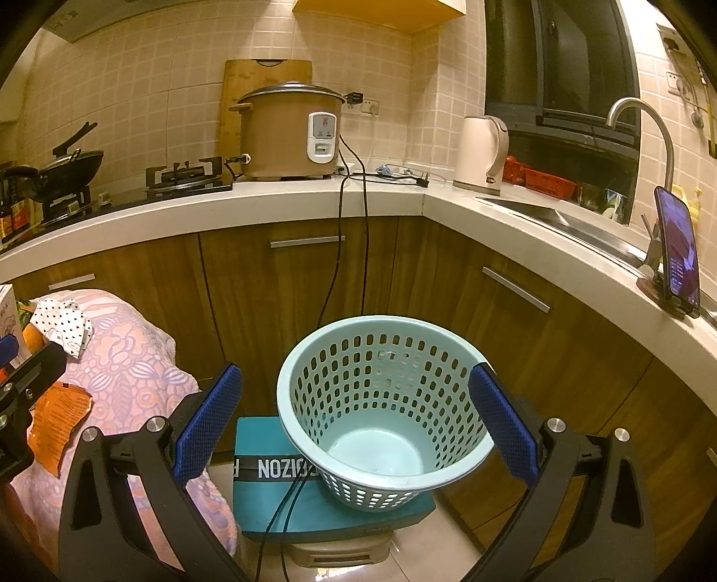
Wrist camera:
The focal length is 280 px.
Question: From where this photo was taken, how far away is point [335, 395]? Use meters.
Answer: 0.436

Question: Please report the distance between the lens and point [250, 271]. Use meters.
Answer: 0.485

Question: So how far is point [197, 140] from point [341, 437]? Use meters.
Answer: 1.000

